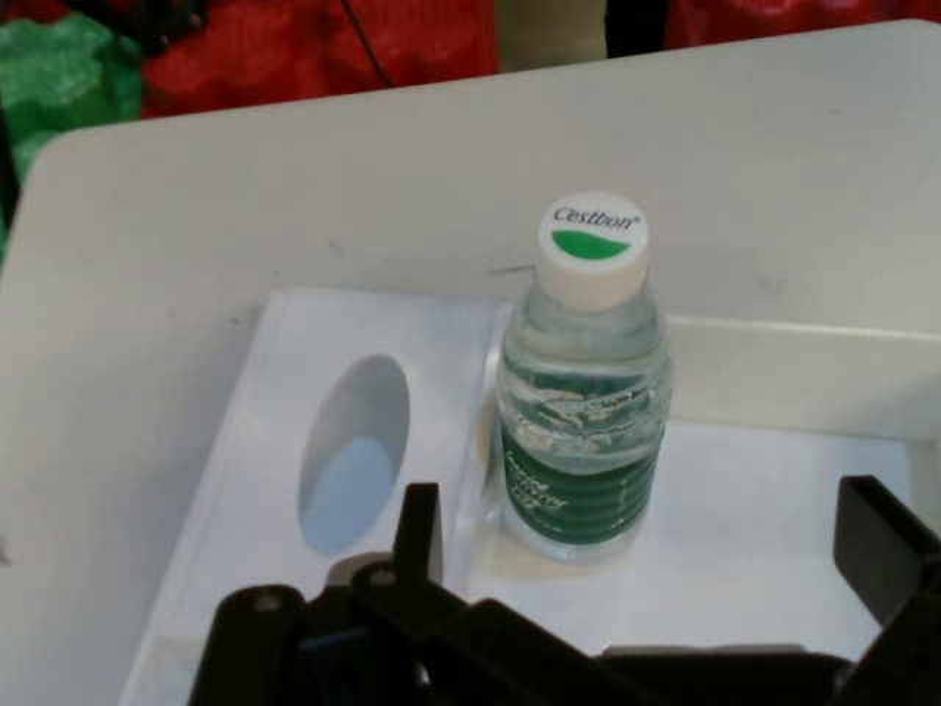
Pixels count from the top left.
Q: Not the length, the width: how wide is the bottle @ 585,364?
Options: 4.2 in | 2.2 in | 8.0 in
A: 2.2 in
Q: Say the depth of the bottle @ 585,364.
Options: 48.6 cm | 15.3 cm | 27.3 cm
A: 27.3 cm
